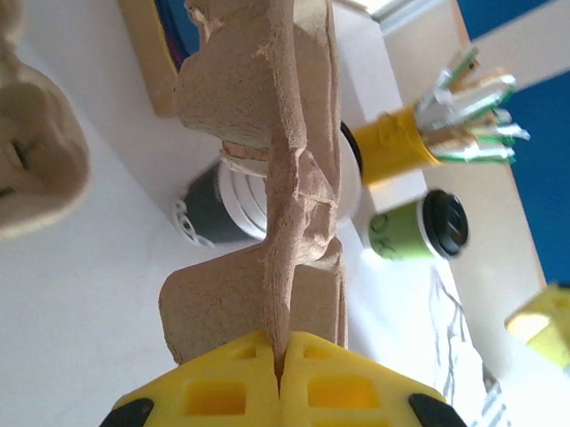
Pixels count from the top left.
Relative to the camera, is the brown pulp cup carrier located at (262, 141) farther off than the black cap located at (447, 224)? no
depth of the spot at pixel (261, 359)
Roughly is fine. about 77mm
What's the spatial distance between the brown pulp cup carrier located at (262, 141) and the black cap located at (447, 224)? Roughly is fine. about 429mm
